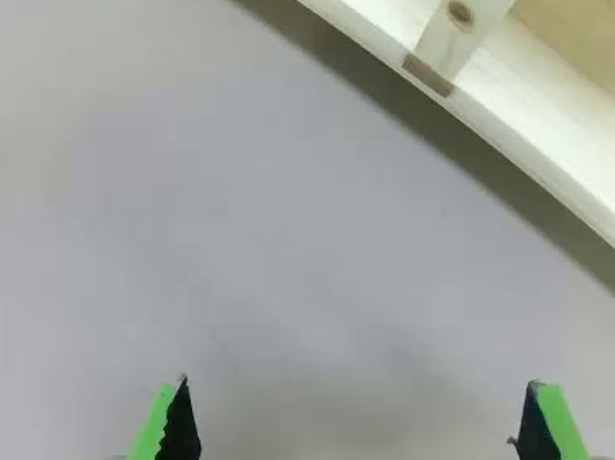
Q1. how far away is the surface at (559, 457) from the camera in this shot
In centimeters, please. A rough figure will do.
A1. 10 centimeters

Q2. Depth reading at the surface at (107, 216) in centimeters? A rough figure will do.
A2. 25 centimeters

Q3. does the surface at (492, 391) sit further than 19 centimeters away from the lens
Yes or no?
A3. Yes

Q4. distance from the surface at (96, 372) to the surface at (107, 216) in centimeters? A rough figure will do.
A4. 7 centimeters

Q5. is the surface at (87, 163) closer than 20 centimeters to the camera
Yes or no?
A5. No

Q6. Where along the depth axis is the surface at (73, 87), counting from the camera in centimeters? A rough figure will do.
A6. 26 centimeters

Q7. Depth reading at the surface at (152, 288) in centimeters? A rough figure will do.
A7. 25 centimeters

